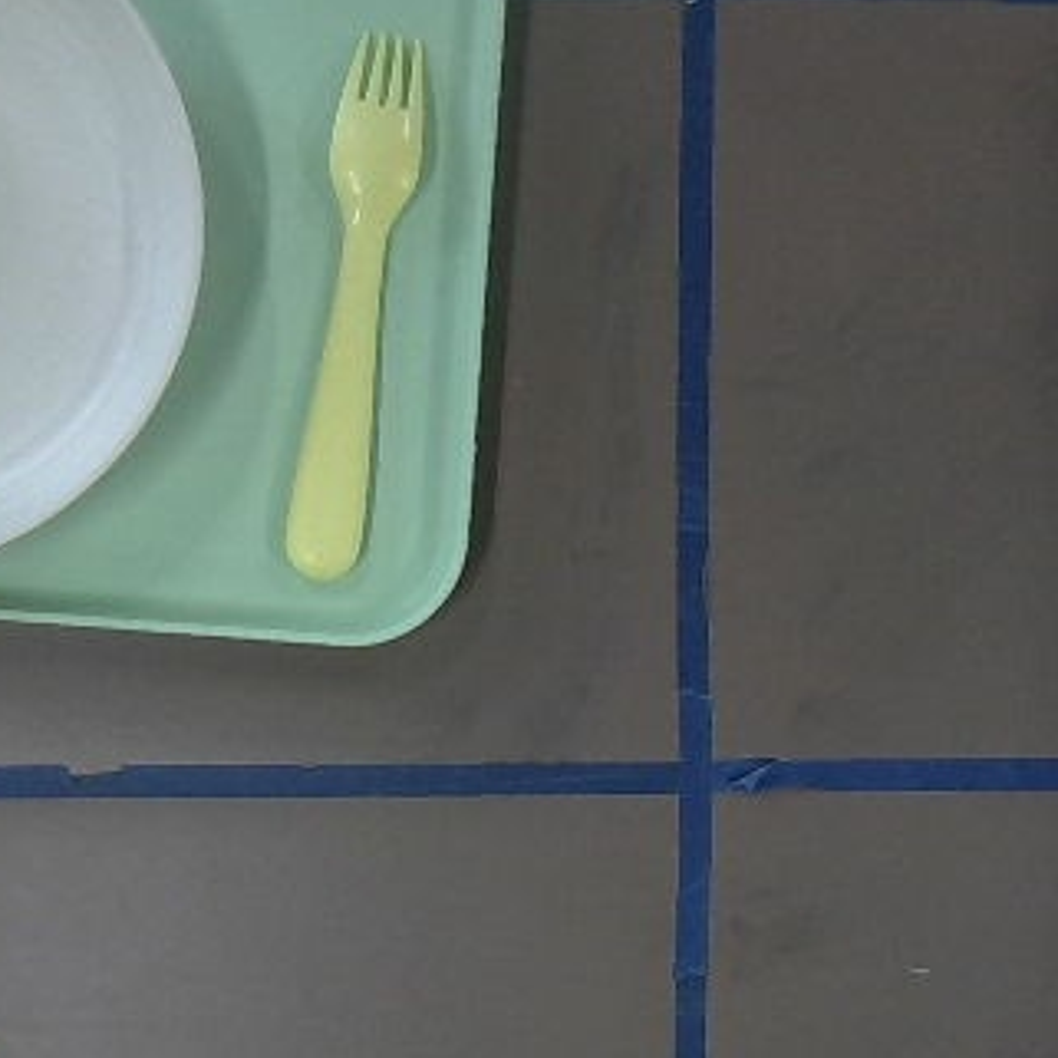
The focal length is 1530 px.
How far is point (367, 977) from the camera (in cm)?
47.9
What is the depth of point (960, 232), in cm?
46.8
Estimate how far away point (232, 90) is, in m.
0.449
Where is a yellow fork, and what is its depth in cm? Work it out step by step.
Pixel: (377, 143)
Endpoints: (326, 576), (390, 36)
Size in pixels = √((390 - 326)² + (576 - 36)²) = 544 px
Physical size ≈ 15.9 cm
Depth = focal length × physical size / size in pixels = 1530 × 15.9 / 544 = 44.7 cm
